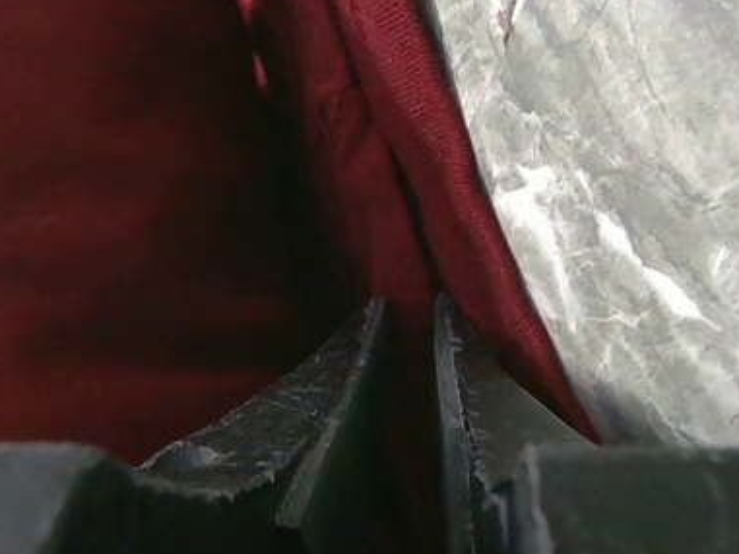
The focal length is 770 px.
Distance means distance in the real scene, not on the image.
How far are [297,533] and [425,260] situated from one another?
77 mm

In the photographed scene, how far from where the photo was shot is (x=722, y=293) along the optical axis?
0.235 ft

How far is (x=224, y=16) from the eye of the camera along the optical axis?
16.4cm

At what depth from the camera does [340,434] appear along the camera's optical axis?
89 millimetres

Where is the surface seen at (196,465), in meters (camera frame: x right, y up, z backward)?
(-0.016, -0.018, -0.076)

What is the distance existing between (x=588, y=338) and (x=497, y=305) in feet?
0.069

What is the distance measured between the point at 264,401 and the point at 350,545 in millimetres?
21

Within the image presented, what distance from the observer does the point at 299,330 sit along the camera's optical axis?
0.515 ft

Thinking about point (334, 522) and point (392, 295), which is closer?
point (334, 522)

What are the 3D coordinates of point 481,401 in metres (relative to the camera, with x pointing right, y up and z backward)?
(0.014, -0.015, -0.093)

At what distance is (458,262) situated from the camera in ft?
0.417

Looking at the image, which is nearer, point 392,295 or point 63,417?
point 63,417

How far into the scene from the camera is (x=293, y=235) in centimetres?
17.0

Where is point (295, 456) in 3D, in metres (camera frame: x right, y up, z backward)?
(-0.007, -0.017, -0.077)

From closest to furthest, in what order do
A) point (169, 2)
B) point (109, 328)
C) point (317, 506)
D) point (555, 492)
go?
point (555, 492), point (317, 506), point (109, 328), point (169, 2)

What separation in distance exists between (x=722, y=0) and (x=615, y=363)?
5.0 centimetres

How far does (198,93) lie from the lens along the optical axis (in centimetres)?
15.0

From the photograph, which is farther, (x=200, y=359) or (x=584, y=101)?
(x=200, y=359)

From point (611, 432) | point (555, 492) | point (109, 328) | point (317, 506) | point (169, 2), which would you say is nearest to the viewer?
point (555, 492)

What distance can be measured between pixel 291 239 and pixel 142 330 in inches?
1.88

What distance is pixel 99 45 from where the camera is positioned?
0.136m

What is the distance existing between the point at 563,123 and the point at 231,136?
0.082 meters

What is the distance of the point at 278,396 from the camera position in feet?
0.323
